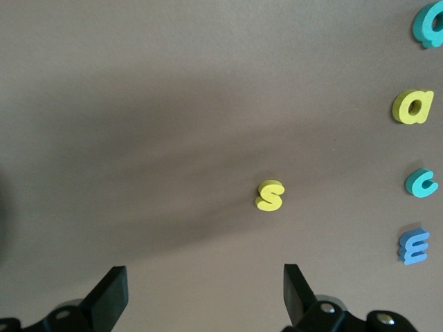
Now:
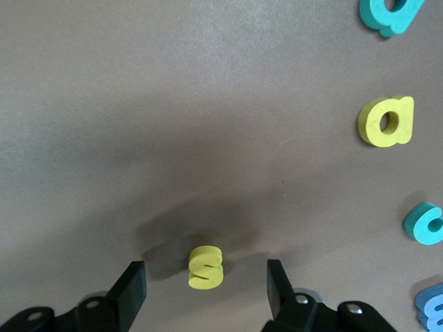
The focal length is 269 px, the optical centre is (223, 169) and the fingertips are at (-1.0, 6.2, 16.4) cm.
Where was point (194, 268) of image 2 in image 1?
[264, 194]
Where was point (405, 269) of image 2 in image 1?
[399, 215]
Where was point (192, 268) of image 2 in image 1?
[263, 193]
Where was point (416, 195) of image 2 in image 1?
[419, 162]
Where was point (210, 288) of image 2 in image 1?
[271, 210]
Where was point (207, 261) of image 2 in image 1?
[274, 190]
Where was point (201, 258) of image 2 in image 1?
[270, 187]
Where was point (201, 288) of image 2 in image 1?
[265, 209]
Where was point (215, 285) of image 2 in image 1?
[275, 208]
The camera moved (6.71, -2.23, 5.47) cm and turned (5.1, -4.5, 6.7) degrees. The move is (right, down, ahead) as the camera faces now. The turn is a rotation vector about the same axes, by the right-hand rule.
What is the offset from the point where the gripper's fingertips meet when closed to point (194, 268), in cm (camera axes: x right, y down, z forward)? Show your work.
Match in image 1: (264, 194)
Lens distortion: small
With the camera's turn undone = (264, 194) rotated by (-5.1, 4.5, -6.7) degrees = (291, 213)
Disparity in x = 291 − 194 = 97 px
Pixels from centre = 291 − 223 = 68 px
Depth = (focal length × move right − pixels from centre × move ahead) / disparity = (269 × 6.71 − 68 × 5.47) / 97 = (1804.99 − 371.96) / 97 = 1433.03 / 97 = 14.8 cm
Right of the camera = (x − centre x) × depth / focal length = (194 − 223) × 14.8 / 269 = -1.6 cm
Down from the camera = (y − centre y) × depth / focal length = (268 − 169) × 14.8 / 269 = 5.4 cm
Offset = (right, down, depth) − fingertips = (-1.6, 5.4, 14.8) − (-1.0, 6.2, 16.4) = (-0.6, -0.8, -1.6) cm
Would closing now pinch that exact spot? yes
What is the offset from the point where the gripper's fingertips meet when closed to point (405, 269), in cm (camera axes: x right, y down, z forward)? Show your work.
Match in image 1: (399, 215)
Lens distortion: small
With the camera's turn undone = (399, 215) rotated by (-5.1, 4.5, -6.7) degrees = (440, 220)
Disparity in y = 220 − 269 = -49 px
Pixels from centre = 220 − 169 = 51 px
Depth = (focal length × move down − pixels from centre × move ahead) / disparity = (269 × (-2.23) − 51 × 5.47) / (-49) = (-599.87 − 278.97) / (-49) = -878.84 / (-49) = 17.9 cm
Right of the camera ≈ 12.3 cm
Down from the camera ≈ 6.8 cm
Offset = (right, down, depth) − fingertips = (12.3, 6.8, 17.9) − (-1.0, 6.2, 16.4) = (13.3, 0.6, 1.5) cm
Would closing now pinch that exact spot? no
